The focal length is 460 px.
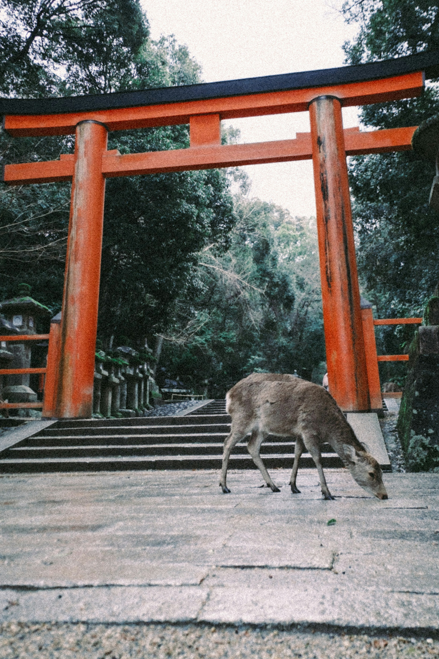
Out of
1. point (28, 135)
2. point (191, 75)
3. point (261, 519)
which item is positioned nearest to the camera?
point (261, 519)

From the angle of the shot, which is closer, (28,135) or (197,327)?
(28,135)

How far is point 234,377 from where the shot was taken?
22233mm

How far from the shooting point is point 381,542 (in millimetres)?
1783

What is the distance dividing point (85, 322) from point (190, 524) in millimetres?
4851

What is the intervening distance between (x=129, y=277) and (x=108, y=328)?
5.43 ft

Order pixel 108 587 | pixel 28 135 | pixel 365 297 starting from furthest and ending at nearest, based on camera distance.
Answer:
pixel 365 297 → pixel 28 135 → pixel 108 587

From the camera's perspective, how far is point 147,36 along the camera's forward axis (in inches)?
557

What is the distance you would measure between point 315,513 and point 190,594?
1198 mm

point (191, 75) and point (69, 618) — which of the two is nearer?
point (69, 618)

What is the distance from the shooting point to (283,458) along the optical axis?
428 cm

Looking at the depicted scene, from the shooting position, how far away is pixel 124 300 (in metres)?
13.1

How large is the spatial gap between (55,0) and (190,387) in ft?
45.4

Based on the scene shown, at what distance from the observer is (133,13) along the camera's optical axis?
13.4 m

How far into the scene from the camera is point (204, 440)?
205 inches

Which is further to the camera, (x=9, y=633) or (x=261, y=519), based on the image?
(x=261, y=519)

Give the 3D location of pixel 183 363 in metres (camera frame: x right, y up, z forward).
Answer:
(-1.57, -1.51, 20.52)

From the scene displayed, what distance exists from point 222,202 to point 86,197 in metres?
9.82

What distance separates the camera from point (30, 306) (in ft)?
27.4

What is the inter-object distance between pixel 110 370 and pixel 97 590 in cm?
856

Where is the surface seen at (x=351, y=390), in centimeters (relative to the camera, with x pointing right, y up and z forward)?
(157, -73, 544)

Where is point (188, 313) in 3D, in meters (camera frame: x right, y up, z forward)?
(-1.29, 0.68, 19.43)

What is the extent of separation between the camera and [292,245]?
132 ft
